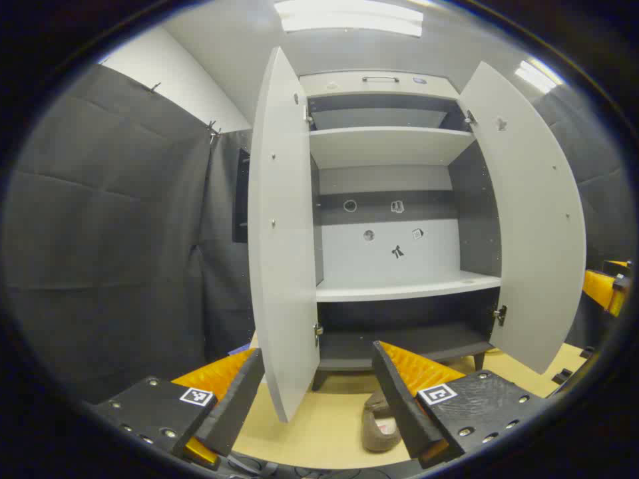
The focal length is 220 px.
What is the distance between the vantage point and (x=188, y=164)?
3.483 ft

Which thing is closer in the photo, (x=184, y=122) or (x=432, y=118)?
(x=432, y=118)

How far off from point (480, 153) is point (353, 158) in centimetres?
42.2

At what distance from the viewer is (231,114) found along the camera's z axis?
2.198 m

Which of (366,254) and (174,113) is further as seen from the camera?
(174,113)

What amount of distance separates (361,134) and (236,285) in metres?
1.024

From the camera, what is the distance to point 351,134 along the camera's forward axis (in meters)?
0.500

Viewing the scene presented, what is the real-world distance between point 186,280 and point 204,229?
35.3cm

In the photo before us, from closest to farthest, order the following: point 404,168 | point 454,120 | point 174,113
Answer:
point 454,120, point 404,168, point 174,113

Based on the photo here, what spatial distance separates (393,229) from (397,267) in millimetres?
149

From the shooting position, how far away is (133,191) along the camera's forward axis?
685 mm

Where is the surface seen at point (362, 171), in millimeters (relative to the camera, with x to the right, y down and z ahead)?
(161, -287, 743)

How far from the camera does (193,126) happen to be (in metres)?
1.087

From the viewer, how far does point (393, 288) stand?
48.4cm

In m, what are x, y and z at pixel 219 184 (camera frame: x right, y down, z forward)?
(-0.598, -0.379, 1.147)

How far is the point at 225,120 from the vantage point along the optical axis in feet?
6.875

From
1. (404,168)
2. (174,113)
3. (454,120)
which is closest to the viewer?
(454,120)

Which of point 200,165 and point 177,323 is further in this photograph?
point 200,165

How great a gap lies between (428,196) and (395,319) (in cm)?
49.6

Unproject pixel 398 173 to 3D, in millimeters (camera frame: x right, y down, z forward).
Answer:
(291, -273, 712)

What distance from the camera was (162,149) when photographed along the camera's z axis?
84.9 centimetres

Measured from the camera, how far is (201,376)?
0.085 metres

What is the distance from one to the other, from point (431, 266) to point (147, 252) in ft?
3.931
